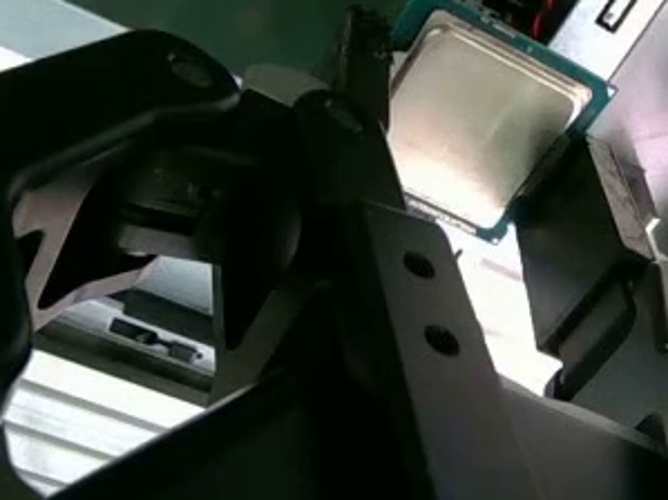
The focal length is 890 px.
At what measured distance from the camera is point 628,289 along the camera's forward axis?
0.408ft

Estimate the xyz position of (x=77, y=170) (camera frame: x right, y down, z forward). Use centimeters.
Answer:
(-2.6, -0.8, 9.2)

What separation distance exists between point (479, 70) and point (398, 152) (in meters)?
0.021

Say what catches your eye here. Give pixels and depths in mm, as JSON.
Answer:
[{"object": "cpu", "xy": [481, 123], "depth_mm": 150}]

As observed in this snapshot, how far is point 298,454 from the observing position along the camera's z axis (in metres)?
0.076

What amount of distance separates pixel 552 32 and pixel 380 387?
143mm

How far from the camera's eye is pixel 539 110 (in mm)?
148

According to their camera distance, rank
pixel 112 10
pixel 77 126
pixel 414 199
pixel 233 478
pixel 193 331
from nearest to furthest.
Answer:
1. pixel 233 478
2. pixel 77 126
3. pixel 414 199
4. pixel 112 10
5. pixel 193 331

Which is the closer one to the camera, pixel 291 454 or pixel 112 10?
pixel 291 454

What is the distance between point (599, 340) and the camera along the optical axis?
12.6cm

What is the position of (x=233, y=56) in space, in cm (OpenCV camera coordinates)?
(-2.6, -5.1, 23.0)

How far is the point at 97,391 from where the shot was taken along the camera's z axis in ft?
0.928

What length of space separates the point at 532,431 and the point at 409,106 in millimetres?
75

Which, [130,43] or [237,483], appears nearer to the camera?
[237,483]

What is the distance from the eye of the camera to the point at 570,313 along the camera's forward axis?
134mm

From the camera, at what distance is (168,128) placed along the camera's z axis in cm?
10.2

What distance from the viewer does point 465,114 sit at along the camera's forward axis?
14.9 cm

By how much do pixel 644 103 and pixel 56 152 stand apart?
345 millimetres
